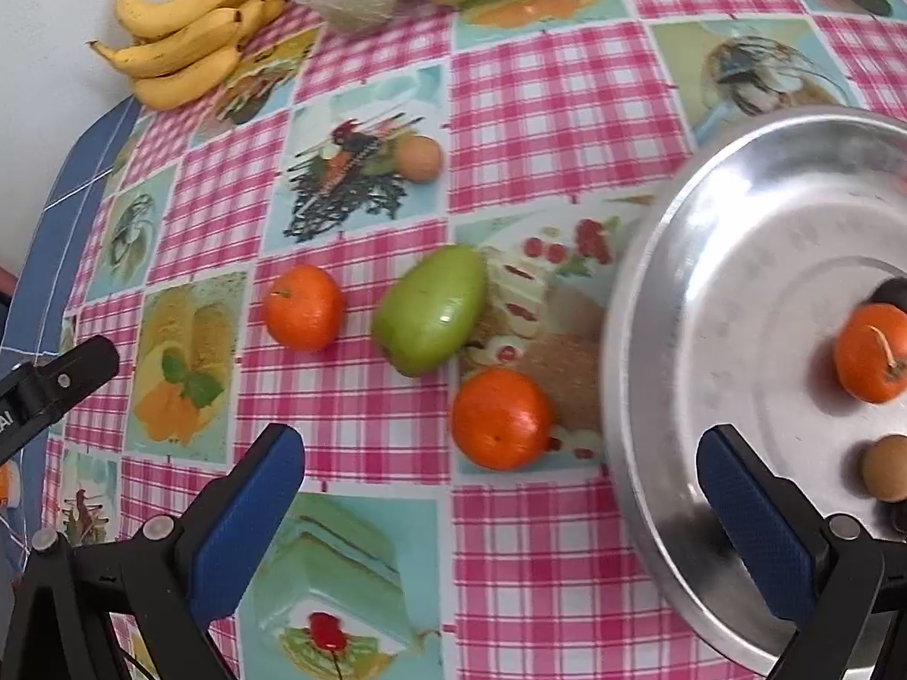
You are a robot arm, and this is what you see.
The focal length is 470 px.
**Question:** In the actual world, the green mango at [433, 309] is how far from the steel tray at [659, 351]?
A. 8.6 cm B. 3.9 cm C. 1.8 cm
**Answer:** A

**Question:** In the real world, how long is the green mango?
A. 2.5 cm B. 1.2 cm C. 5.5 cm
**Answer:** C

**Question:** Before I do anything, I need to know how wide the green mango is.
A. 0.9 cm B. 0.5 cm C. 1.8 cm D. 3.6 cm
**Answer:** D

